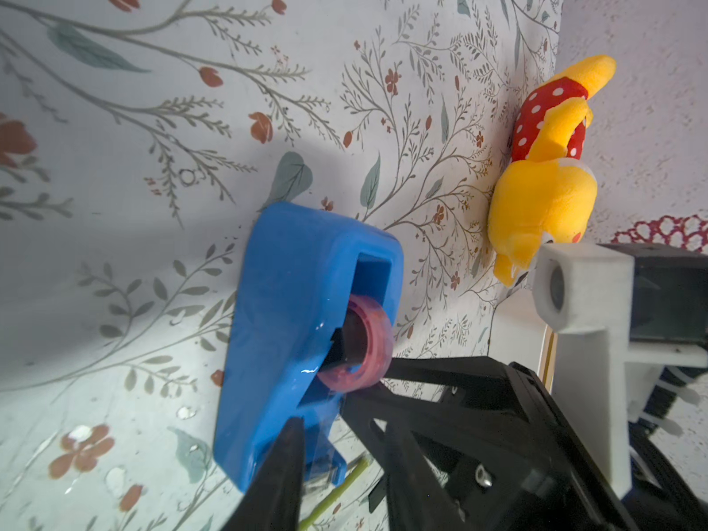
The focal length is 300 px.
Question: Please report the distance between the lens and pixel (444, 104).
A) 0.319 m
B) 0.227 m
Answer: B) 0.227 m

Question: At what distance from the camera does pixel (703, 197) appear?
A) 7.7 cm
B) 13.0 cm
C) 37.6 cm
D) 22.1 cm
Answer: C) 37.6 cm

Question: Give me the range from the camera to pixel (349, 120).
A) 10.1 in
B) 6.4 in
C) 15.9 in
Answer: B) 6.4 in

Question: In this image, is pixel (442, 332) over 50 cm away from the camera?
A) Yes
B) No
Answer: B) No

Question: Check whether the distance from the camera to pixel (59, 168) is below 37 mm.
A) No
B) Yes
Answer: A) No

